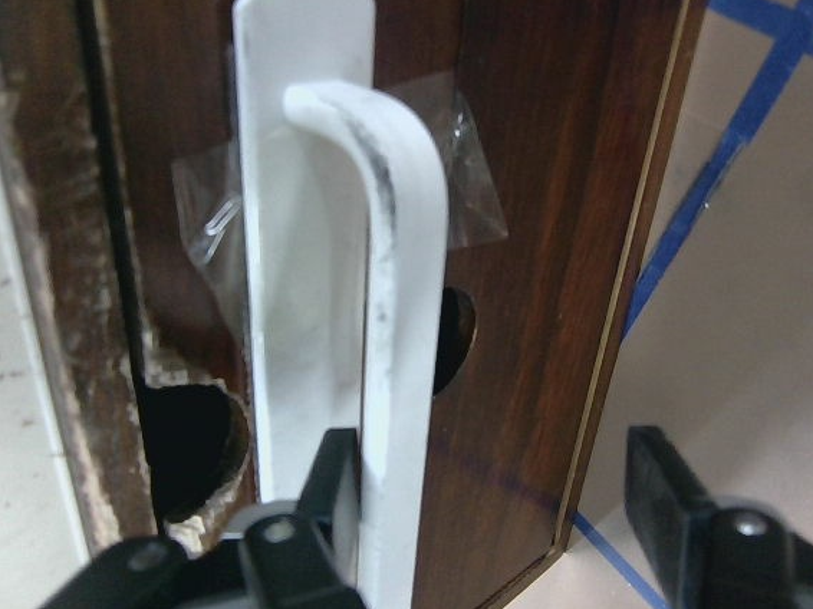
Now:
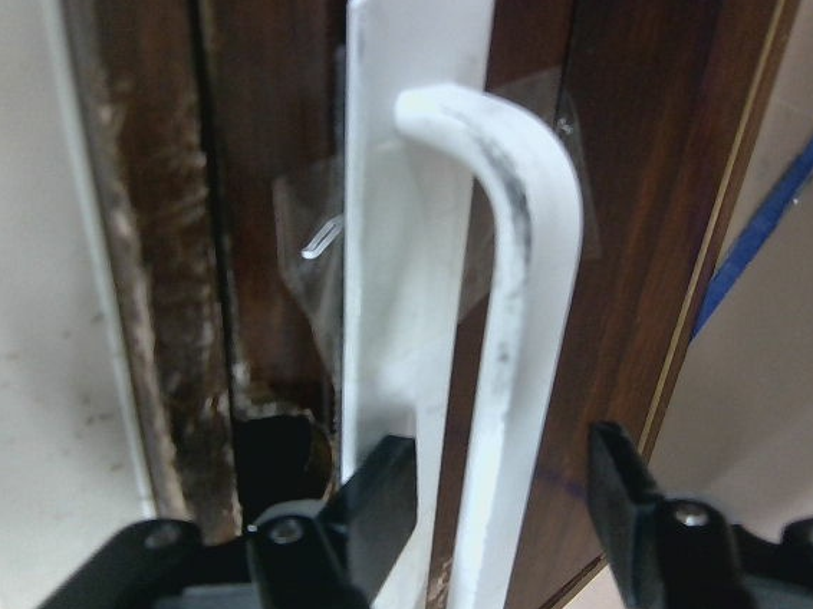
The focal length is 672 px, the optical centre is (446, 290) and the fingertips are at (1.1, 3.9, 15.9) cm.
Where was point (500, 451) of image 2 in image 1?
[389, 408]
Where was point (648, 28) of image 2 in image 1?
[540, 40]
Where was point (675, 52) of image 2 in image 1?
[572, 64]
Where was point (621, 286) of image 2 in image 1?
[538, 284]
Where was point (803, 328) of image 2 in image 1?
[719, 325]
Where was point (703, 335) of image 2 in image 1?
[632, 334]
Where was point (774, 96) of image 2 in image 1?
[684, 109]
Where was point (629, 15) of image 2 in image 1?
[519, 28]
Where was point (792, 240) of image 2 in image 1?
[706, 242]
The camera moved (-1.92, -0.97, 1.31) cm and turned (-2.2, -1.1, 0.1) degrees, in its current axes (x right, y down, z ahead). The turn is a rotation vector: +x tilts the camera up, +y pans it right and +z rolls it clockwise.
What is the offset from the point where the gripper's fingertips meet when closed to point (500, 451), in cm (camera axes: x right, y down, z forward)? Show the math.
Match in image 1: (389, 408)
Lens distortion: small
Corrected for the turn = (389, 408) rotated by (2.2, 1.1, -0.1) degrees = (402, 382)
Disparity in x = 402 - 500 = -98 px
Pixels from centre = 402 - 446 = -44 px
Depth = (focal length * move right - pixels from centre * move ahead) / disparity = (672 * (-1.92) - (-44) * 1.31) / (-98) = (-1290.24 - (-57.64)) / (-98) = -1232.6 / (-98) = 12.6 cm
Right of the camera = (x - centre x) * depth / focal length = (500 - 446) * 12.6 / 672 = 1.0 cm
Down from the camera = (y - centre y) * depth / focal length = (451 - 290) * 12.6 / 672 = 3.0 cm
Offset = (right, down, depth) - fingertips = (1.0, 3.0, 12.6) - (1.1, 3.9, 15.9) = (-0.1, -0.9, -3.3) cm
Between the fingers? maybe
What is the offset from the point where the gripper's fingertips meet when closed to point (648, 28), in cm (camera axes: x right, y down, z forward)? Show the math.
Match in image 1: (540, 40)
Lens distortion: small
Corrected for the turn = (540, 40) rotated by (2.2, 1.1, -0.1) degrees = (554, 9)
Disparity in x = 554 - 648 = -94 px
Pixels from centre = 554 - 446 = 108 px
Depth = (focal length * move right - pixels from centre * move ahead) / disparity = (672 * (-1.92) - 108 * 1.31) / (-94) = (-1290.24 - 141.48) / (-94) = -1431.72 / (-94) = 15.2 cm
Right of the camera = (x - centre x) * depth / focal length = (648 - 446) * 15.2 / 672 = 4.6 cm
Down from the camera = (y - centre y) * depth / focal length = (28 - 290) * 15.2 / 672 = -5.9 cm
Offset = (right, down, depth) - fingertips = (4.6, -5.9, 15.2) - (1.1, 3.9, 15.9) = (3.5, -9.8, -0.7) cm
Between the fingers? no
